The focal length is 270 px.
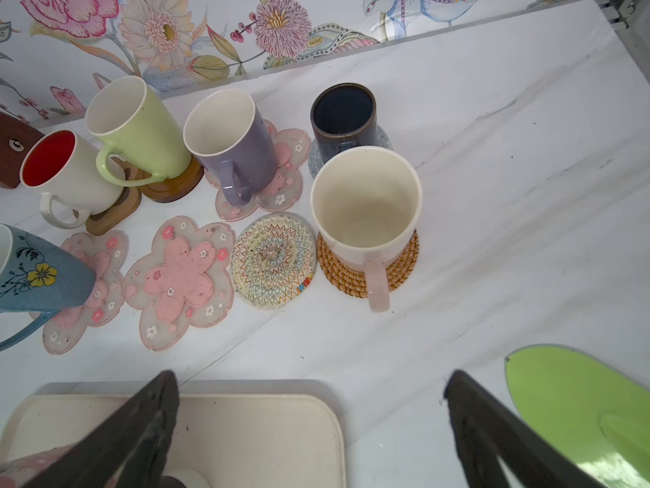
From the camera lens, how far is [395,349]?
0.264m

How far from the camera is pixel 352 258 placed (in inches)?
8.09

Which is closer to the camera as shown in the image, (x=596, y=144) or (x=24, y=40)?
(x=596, y=144)

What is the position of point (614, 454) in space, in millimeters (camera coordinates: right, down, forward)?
(202, 137, 211)

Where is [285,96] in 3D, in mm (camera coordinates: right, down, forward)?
(-61, -210, 401)

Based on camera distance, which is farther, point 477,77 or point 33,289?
point 477,77

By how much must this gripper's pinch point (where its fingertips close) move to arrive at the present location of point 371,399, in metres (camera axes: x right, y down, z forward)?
(0.047, 0.084, 0.158)

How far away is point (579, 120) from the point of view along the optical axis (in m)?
0.305

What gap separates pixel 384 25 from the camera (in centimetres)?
41.4

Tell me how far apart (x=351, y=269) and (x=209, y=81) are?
437mm

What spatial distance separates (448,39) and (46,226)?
658 millimetres

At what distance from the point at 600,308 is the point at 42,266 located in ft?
1.765

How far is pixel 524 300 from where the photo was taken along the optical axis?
25.9 cm

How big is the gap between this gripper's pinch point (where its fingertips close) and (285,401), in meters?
0.192

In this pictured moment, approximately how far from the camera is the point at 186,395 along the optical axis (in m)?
0.271

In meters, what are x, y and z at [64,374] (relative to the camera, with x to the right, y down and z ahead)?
(-0.313, 0.147, 0.315)

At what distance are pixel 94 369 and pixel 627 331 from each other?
52.4cm

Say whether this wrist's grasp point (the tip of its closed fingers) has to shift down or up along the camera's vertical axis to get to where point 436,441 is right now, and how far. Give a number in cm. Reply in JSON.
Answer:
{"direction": "down", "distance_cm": 10.5}

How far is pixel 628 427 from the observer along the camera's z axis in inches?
8.35

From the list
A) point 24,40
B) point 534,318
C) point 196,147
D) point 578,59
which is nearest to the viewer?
point 534,318

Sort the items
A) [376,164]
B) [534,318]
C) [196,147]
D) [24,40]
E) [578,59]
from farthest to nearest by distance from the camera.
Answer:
[24,40], [578,59], [196,147], [534,318], [376,164]

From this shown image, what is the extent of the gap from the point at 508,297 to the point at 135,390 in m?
0.390

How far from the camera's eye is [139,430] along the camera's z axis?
0.244 feet

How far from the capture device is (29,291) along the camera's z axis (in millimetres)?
270

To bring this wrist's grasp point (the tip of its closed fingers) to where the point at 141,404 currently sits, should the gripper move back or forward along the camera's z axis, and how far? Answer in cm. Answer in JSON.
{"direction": "back", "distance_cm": 2.0}

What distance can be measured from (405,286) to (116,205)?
41.1cm
